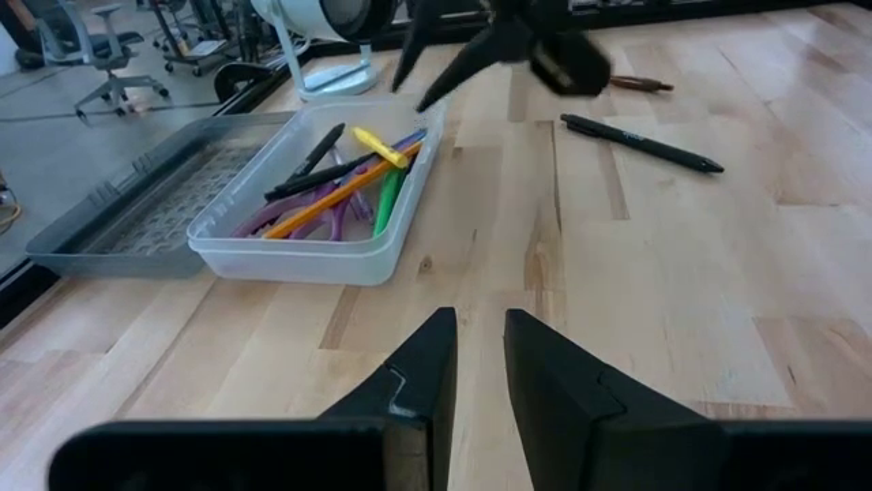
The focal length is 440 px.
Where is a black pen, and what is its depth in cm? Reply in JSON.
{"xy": [586, 127], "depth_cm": 37.5}
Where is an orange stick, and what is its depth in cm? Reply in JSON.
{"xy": [314, 210], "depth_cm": 29.3}
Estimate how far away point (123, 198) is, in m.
0.37
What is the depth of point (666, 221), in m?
0.28
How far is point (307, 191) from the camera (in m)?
0.32
